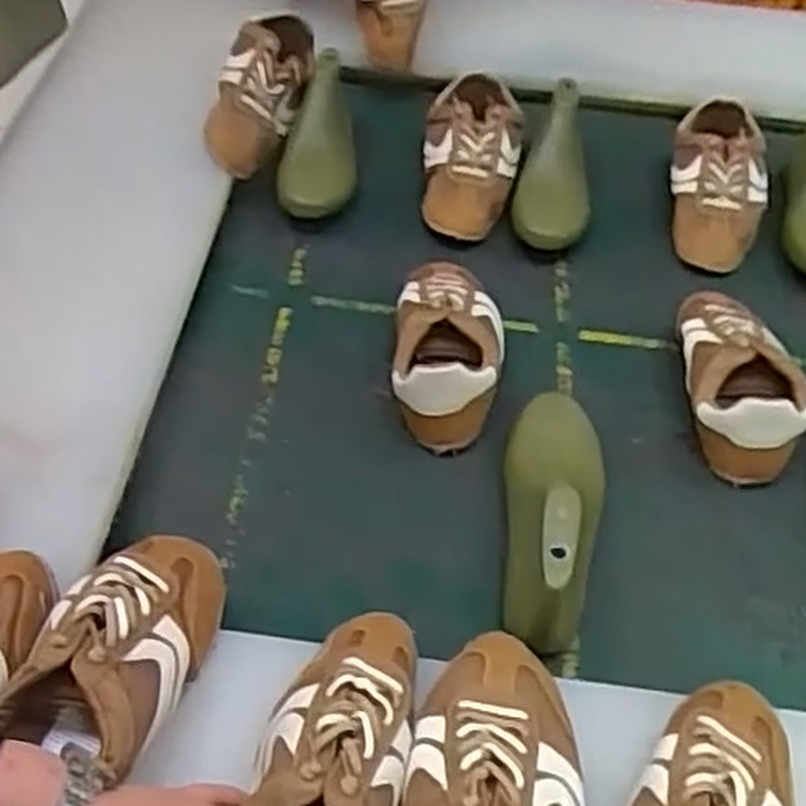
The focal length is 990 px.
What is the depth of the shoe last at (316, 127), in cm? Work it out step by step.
Edges: (320, 52), (320, 220)
Real size ≈ 18.0 cm
Apparent size = 220 − 52 = 168 px
Depth = focal length × real size / apparent size = 990 × 18.0 / 168 = 106.1 cm
